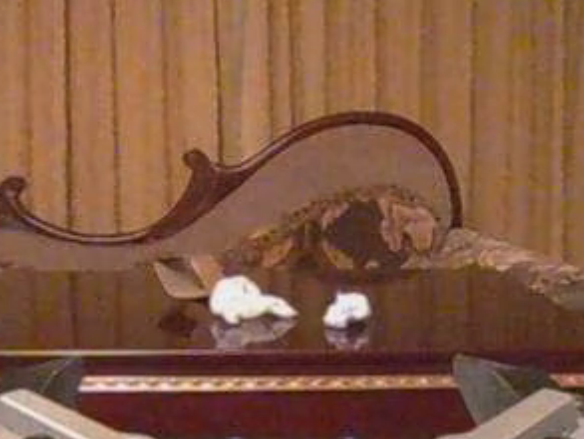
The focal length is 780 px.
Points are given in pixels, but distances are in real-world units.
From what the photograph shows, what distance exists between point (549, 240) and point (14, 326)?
2.55 m

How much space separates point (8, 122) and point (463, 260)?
1867 mm

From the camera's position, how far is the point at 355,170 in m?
2.36

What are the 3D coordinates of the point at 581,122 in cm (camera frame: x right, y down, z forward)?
(109.5, -37.0, 303.6)

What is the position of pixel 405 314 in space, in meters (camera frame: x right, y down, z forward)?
(0.136, 0.114, 0.958)

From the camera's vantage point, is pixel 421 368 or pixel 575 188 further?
pixel 575 188

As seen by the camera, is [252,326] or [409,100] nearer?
[252,326]

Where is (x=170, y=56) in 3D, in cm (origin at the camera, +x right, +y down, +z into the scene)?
(-45.1, -60.4, 285.7)

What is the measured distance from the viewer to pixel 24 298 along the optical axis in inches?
40.32

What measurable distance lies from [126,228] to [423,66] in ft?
4.17

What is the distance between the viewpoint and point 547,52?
298.9cm

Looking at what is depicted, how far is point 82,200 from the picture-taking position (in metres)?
2.89

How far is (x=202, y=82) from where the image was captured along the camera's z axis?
2.85 metres

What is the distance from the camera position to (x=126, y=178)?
2904mm

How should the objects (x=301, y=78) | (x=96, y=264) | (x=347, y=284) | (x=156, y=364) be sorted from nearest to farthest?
(x=156, y=364)
(x=347, y=284)
(x=96, y=264)
(x=301, y=78)

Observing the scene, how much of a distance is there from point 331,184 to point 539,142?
1093mm

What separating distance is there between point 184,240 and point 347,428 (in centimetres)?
161.2

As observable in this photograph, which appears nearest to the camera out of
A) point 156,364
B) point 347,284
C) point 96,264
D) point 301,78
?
point 156,364

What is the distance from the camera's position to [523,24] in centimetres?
296.8

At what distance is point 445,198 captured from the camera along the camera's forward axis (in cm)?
242.1

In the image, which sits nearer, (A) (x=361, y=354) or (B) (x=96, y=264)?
(A) (x=361, y=354)

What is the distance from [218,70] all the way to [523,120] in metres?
1.17

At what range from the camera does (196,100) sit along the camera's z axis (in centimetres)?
285.1
